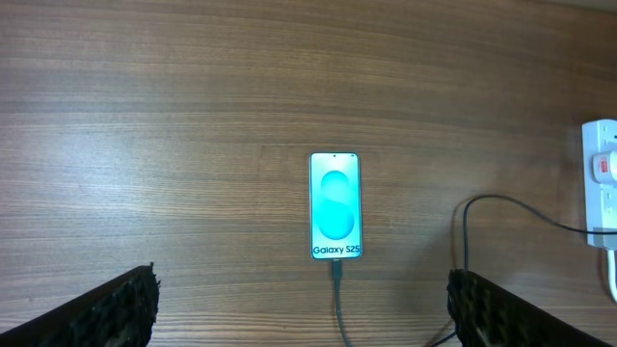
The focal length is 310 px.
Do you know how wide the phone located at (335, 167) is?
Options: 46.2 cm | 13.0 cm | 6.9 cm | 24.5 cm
6.9 cm
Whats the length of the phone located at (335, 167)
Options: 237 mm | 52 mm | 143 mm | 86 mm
143 mm
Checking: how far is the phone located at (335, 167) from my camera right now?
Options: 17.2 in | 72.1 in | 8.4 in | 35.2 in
17.2 in
